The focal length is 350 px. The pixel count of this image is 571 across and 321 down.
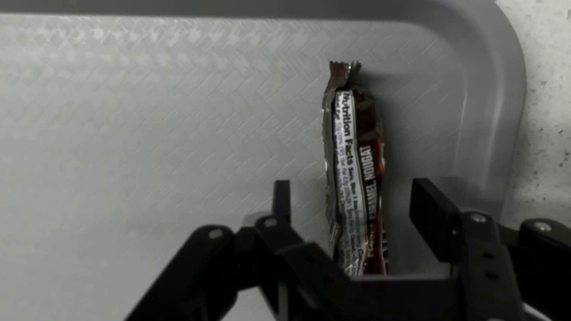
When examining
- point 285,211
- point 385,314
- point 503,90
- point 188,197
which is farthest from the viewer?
point 188,197

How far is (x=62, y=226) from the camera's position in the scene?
23.9cm

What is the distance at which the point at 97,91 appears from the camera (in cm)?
21.0

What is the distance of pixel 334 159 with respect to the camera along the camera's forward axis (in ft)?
0.547

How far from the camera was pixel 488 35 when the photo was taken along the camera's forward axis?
0.151m

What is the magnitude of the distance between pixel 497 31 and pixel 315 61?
82mm

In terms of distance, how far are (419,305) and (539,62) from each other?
0.143 meters

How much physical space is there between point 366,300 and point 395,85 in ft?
0.414

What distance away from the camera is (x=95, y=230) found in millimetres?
234

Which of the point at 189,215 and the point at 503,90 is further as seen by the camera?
the point at 189,215

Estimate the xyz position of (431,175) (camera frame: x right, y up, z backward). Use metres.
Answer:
(0.076, -0.008, -0.183)

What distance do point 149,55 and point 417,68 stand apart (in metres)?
0.145

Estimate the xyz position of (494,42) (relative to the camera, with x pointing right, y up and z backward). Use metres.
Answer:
(0.090, 0.051, -0.151)

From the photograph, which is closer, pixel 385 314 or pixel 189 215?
pixel 385 314

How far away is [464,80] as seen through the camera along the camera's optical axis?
17.0 centimetres

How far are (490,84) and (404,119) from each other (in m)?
0.041

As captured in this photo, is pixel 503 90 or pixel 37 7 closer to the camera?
pixel 503 90

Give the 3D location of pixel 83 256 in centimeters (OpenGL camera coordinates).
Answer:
(-13.9, -6.6, -24.1)

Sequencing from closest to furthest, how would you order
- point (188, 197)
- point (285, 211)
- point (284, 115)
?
point (285, 211) → point (284, 115) → point (188, 197)

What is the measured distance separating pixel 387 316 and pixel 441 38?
5.57 inches

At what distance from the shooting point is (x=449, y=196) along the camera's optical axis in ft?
0.601

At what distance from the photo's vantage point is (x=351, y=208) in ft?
0.558

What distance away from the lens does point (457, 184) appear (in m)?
0.179
